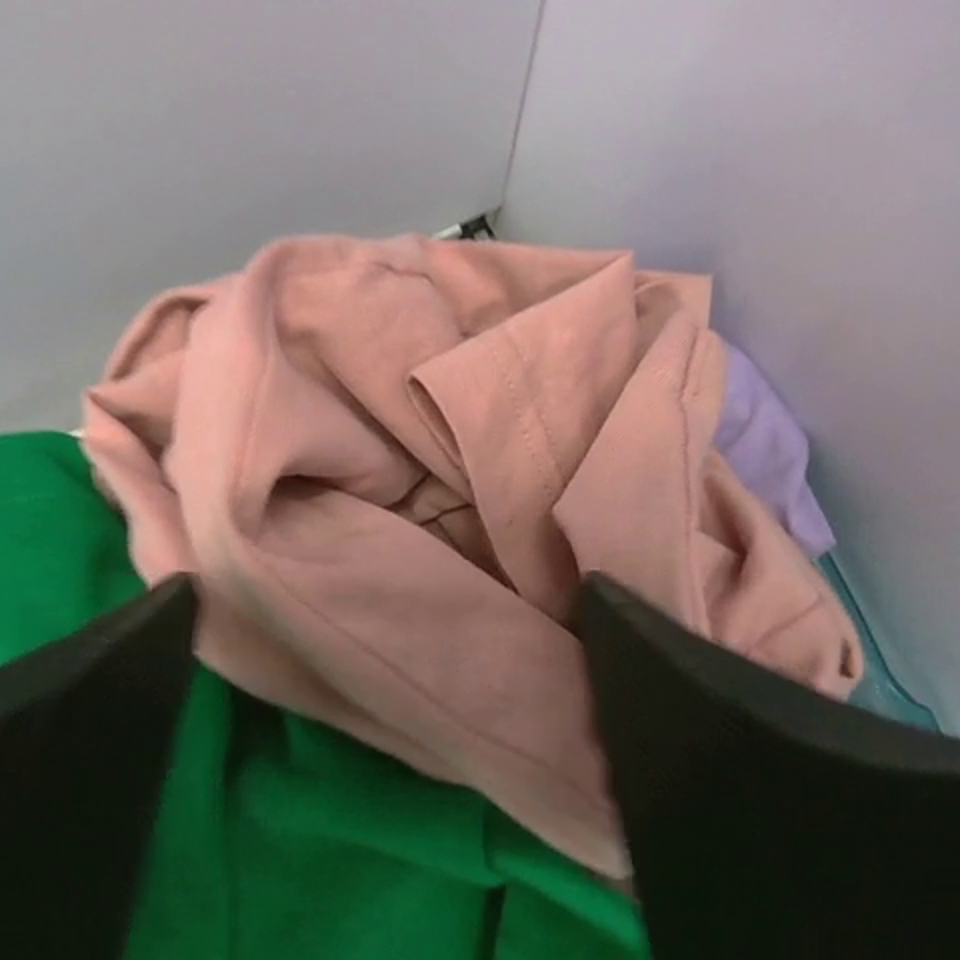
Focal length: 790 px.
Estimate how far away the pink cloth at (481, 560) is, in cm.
17.4
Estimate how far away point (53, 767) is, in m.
0.087
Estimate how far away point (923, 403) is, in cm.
18.3
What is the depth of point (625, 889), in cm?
16.4
